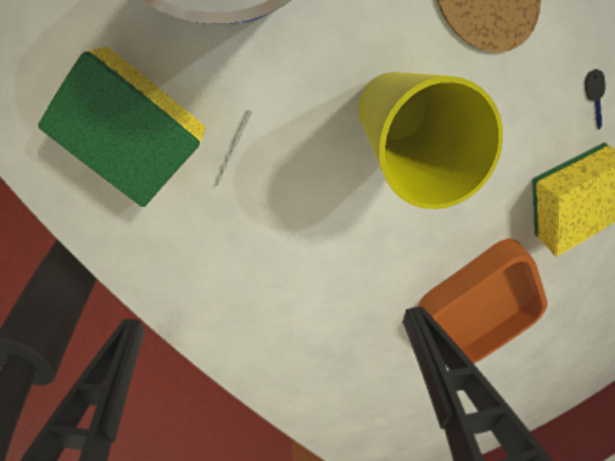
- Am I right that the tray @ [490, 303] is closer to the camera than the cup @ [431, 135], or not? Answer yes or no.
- no
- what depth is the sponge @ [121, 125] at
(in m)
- around 0.184 m
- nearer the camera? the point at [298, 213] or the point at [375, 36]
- the point at [375, 36]
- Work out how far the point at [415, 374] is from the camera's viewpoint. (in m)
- around 0.419 m
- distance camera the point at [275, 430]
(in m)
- around 1.940 m
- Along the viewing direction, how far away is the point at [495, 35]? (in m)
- around 0.211 m
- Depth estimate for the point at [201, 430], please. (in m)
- around 1.872 m
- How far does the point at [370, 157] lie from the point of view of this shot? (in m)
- around 0.257 m
